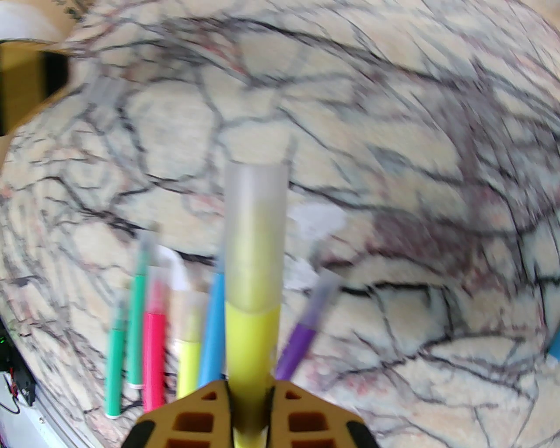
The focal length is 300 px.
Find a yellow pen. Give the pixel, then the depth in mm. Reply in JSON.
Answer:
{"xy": [250, 333], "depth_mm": 74}

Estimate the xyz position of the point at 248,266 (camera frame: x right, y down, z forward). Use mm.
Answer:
(-1, 10, 72)

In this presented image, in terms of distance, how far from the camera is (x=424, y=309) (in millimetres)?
149

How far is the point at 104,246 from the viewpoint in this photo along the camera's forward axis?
0.247 m

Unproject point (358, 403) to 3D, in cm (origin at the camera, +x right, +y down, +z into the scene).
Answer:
(6.8, 11.3, 15.2)

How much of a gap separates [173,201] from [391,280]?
168mm

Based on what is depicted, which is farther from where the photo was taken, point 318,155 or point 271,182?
point 318,155

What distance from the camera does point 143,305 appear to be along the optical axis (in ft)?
0.684

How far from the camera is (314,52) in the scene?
0.204m

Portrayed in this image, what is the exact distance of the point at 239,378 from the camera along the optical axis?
0.253ft

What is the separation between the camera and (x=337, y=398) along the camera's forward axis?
0.517 ft

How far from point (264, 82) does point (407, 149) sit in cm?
12.3

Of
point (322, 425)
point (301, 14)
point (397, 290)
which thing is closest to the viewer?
point (322, 425)

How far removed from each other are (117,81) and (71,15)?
0.437 m

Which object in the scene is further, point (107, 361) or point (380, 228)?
point (107, 361)

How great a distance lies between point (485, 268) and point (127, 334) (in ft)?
0.897

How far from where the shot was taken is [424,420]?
5.19 inches

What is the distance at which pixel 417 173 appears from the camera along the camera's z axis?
0.536ft
